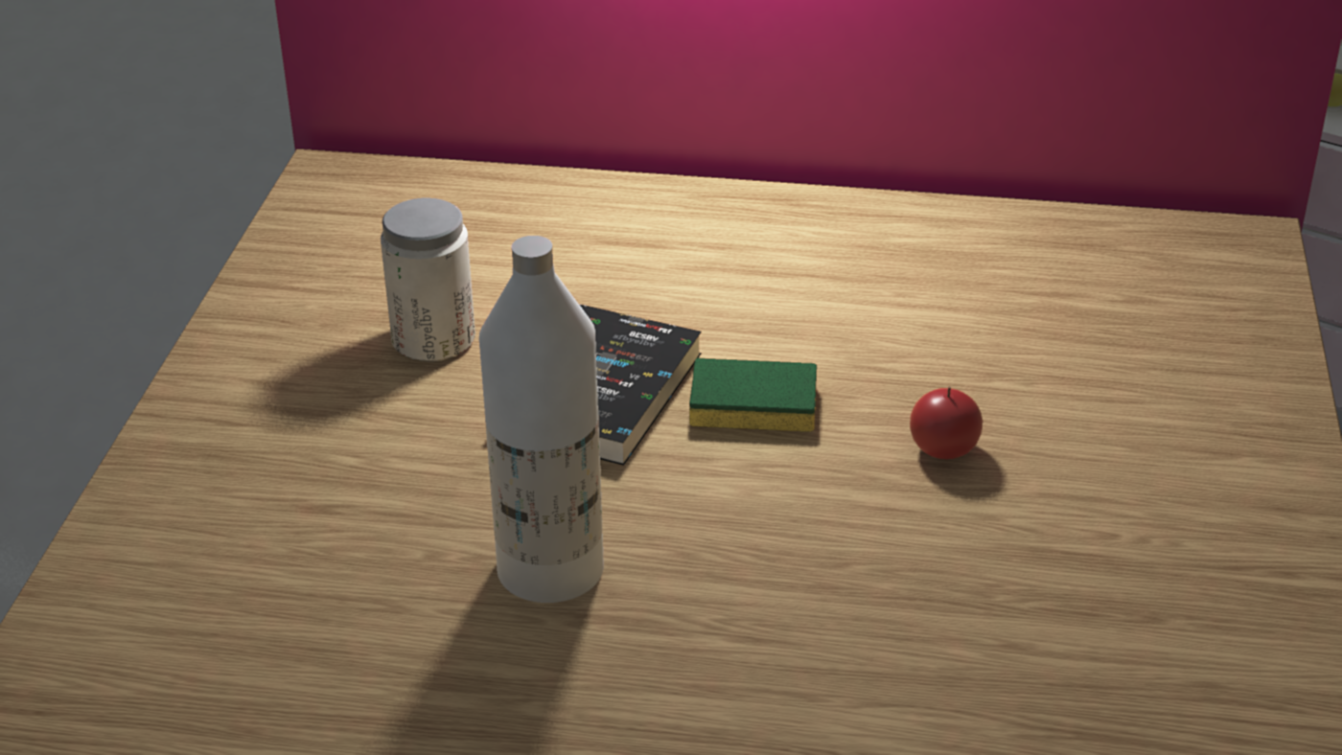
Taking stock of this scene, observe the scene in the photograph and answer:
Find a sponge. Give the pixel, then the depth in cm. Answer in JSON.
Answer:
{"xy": [753, 395], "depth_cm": 178.1}

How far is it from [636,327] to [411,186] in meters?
0.40

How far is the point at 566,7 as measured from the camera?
2084mm

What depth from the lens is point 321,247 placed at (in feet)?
6.70

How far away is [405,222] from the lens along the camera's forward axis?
1.81 meters

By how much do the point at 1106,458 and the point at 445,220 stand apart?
0.63 metres

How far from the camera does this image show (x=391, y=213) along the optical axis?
182.7 cm

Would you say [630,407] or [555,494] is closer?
[555,494]

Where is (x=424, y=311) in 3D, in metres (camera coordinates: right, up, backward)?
(-0.228, 0.061, -1.833)

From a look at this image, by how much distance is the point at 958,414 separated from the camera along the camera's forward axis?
171.0cm

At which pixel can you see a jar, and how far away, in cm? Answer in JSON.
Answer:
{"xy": [428, 279], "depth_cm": 181.3}

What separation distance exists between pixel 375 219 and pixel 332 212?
0.05m

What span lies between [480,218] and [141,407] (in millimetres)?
437

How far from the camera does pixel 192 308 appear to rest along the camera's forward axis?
3.38 meters

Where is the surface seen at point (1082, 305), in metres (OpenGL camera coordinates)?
(0.404, 0.071, -1.942)

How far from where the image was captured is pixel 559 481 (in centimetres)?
152.8

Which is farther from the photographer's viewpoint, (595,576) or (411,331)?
(411,331)

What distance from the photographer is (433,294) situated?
1.82 meters

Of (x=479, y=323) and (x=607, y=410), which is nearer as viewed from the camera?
(x=607, y=410)
